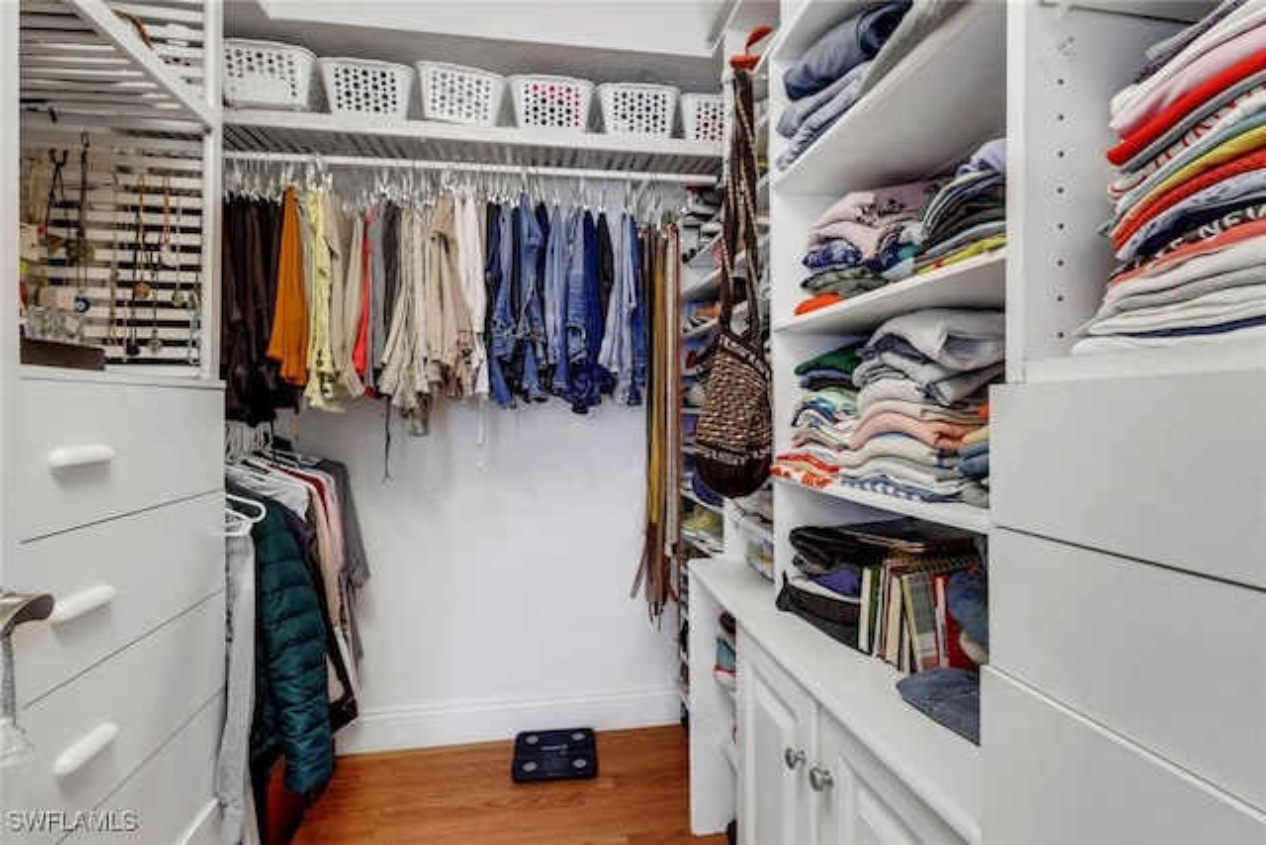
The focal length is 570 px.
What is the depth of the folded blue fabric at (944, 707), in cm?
82.1
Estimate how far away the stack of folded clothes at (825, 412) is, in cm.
114.6
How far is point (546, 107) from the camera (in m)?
1.72
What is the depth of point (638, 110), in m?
1.78
